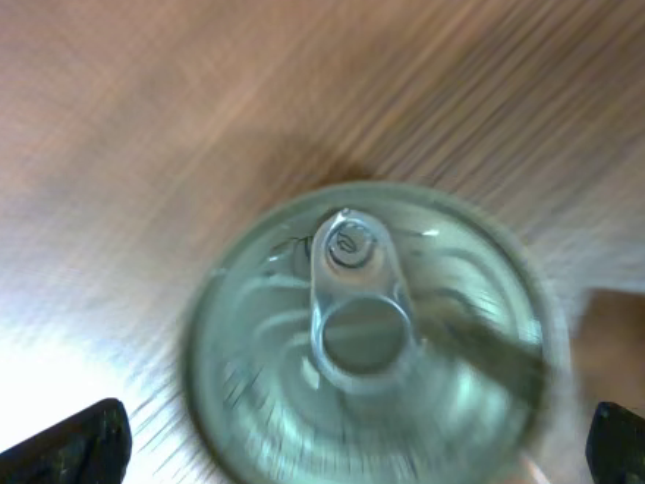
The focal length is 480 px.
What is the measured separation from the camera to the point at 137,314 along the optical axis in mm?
122

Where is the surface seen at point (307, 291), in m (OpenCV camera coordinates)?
(-0.003, 0.009, 0.089)

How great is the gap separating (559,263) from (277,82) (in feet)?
0.276

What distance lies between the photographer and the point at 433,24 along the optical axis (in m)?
0.112

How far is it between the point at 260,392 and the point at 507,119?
86 millimetres

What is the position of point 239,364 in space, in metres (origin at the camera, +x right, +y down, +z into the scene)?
(-0.016, 0.024, 0.093)

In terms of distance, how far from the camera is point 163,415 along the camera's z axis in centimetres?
12.6

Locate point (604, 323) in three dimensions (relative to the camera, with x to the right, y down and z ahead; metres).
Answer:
(0.076, 0.022, 0.121)

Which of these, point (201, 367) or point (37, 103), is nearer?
point (201, 367)

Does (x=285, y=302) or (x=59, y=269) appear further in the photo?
(x=59, y=269)

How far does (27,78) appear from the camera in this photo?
0.115m

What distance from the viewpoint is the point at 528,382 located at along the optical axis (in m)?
0.092

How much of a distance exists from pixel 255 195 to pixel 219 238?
14 mm

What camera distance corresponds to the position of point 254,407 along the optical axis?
94 mm

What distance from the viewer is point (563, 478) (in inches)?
5.00

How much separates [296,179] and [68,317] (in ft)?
0.218

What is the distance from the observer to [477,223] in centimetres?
8.6

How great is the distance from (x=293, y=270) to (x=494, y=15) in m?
0.079

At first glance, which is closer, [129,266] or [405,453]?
[405,453]

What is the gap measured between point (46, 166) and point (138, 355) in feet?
0.166

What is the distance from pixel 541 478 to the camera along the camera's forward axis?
12.7 cm
